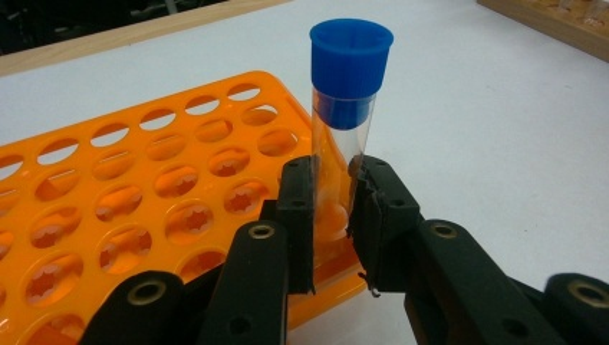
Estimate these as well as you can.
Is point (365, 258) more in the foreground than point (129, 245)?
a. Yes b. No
a

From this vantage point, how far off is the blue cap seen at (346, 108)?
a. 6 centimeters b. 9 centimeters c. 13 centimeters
a

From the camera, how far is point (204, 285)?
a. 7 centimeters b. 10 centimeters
a

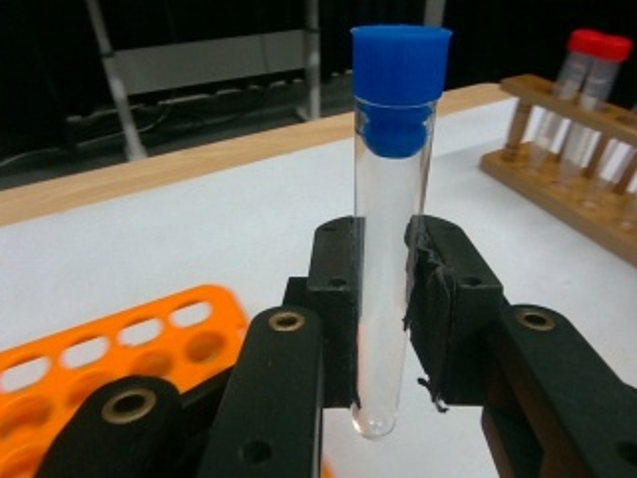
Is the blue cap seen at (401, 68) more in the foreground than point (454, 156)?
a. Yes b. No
a

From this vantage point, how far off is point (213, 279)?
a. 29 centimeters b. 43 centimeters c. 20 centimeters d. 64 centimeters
a

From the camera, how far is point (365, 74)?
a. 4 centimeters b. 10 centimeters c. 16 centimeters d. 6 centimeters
d

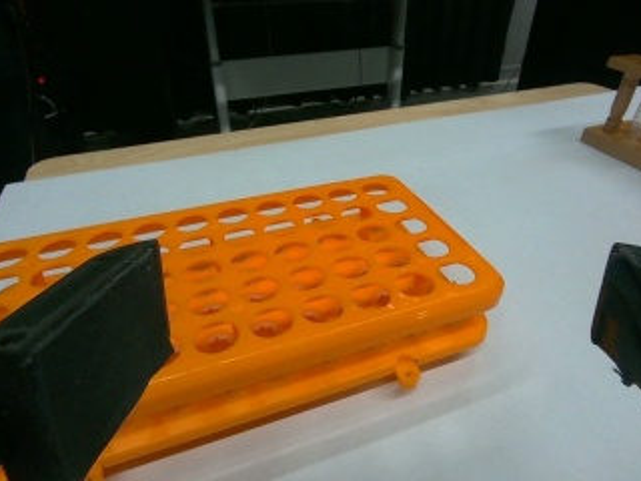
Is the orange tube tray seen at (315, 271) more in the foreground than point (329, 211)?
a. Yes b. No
a

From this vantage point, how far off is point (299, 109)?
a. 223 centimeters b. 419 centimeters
a

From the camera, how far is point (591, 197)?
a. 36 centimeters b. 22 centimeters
a

